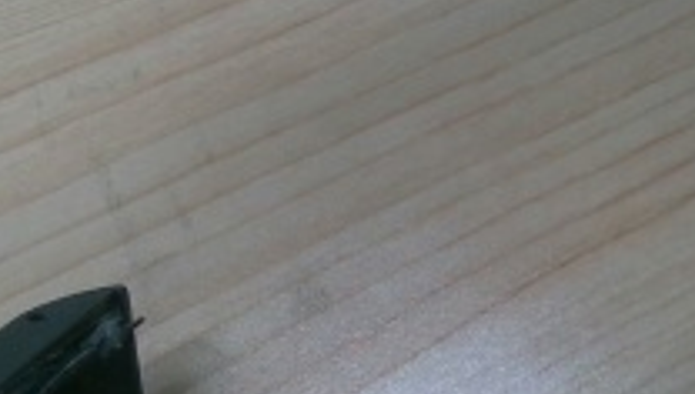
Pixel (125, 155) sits 0.16 meters from the camera.
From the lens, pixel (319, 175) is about 0.15 meters away.
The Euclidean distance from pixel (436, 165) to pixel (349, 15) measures 0.05 meters.
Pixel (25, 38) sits 0.18 meters from the camera.
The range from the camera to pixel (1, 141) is 0.16 meters.
